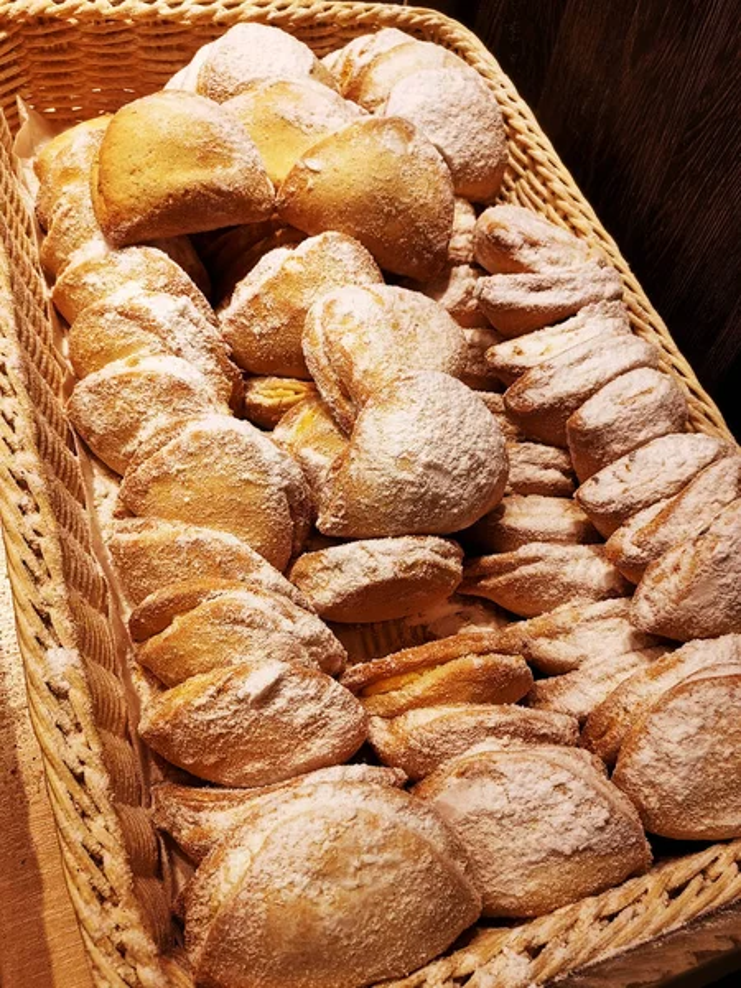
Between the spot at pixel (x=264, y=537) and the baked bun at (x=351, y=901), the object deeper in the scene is the spot at pixel (x=264, y=537).
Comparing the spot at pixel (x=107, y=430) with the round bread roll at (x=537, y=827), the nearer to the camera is the round bread roll at (x=537, y=827).
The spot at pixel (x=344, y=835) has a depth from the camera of 0.507 metres.
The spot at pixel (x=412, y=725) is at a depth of 0.587 metres.
